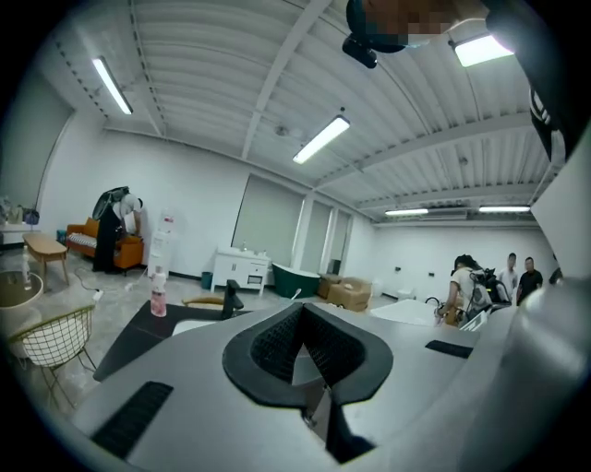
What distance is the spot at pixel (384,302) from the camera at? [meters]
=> 3.284 m
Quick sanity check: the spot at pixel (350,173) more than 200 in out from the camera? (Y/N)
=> N
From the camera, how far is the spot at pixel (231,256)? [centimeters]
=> 229.9 cm
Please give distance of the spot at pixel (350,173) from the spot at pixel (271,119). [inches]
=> 65.5 in
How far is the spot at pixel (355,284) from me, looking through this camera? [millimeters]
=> 2804 mm
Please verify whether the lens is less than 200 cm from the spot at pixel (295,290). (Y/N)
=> N
